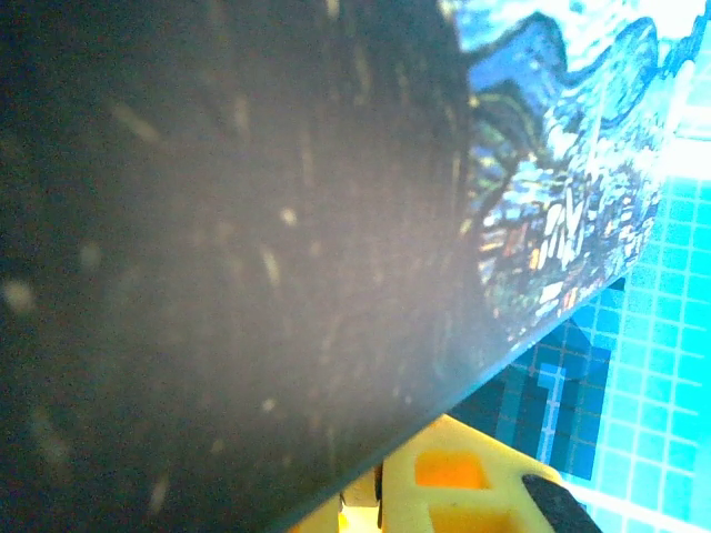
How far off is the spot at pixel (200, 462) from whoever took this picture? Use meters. 0.038
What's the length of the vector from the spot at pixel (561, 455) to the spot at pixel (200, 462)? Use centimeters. 65.5
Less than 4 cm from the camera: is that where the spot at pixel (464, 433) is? No.
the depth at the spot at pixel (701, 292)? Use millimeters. 596
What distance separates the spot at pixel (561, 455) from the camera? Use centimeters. 57.5
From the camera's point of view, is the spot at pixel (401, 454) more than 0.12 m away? No.
